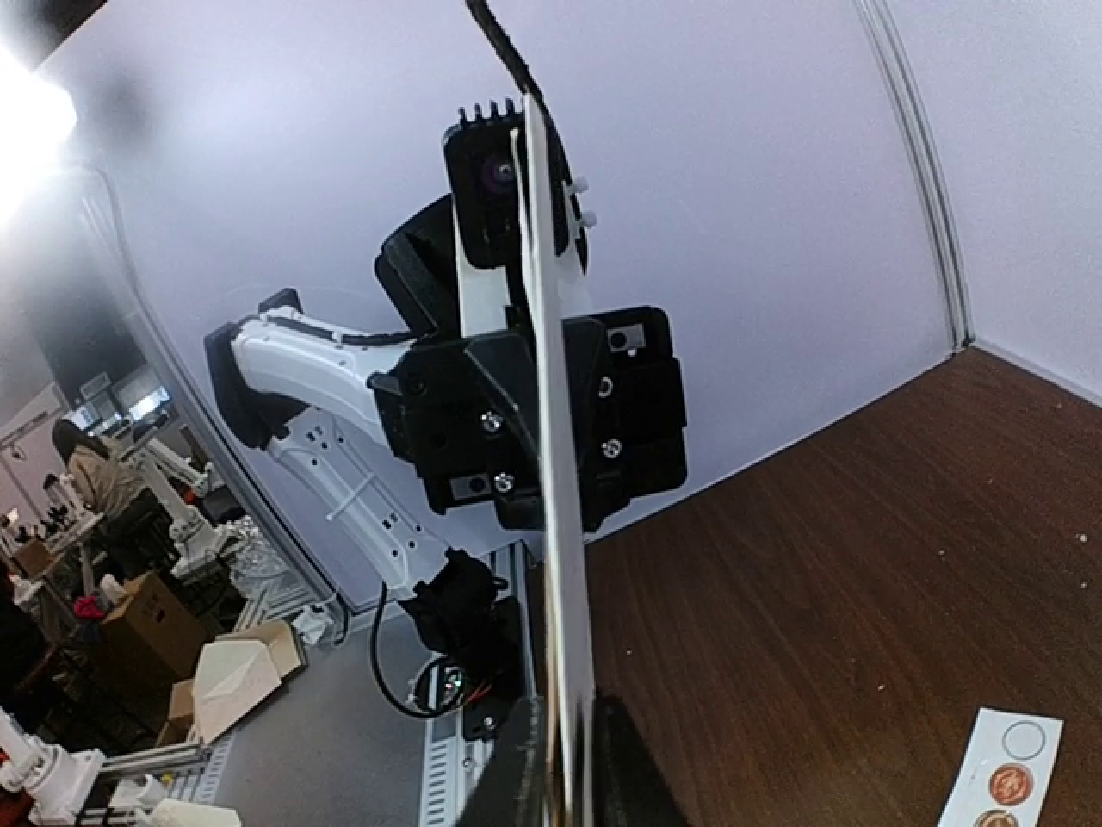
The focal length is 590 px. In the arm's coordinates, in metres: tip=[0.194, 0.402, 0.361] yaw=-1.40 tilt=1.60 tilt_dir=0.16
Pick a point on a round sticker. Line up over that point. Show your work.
Round sticker: pixel (1008, 774)
Spot straight below the gripper: below the image
Offset right in the image ≈ 0.176 m
Offset up in the image ≈ 0.083 m
Image right, in the arm's axes = (cos(yaw), sin(yaw)) = (cos(-1.40), sin(-1.40)) = (0.170, -0.985)
Image up, in the arm's axes = (-sin(yaw), cos(yaw)) = (0.985, 0.170)
Move = offset right * image right + offset up * image up = 0.176 * (0.170, -0.985) + 0.083 * (0.985, 0.170) = (0.112, -0.159) m
New position = tip + move = (0.194, 0.402) + (0.112, -0.159) = (0.306, 0.243) m
Length of the move = sqrt(0.112^2 + (-0.159)^2) = 0.194 m
Already lined up (within 0.02 m)? 0.194 >= 0.02, so no
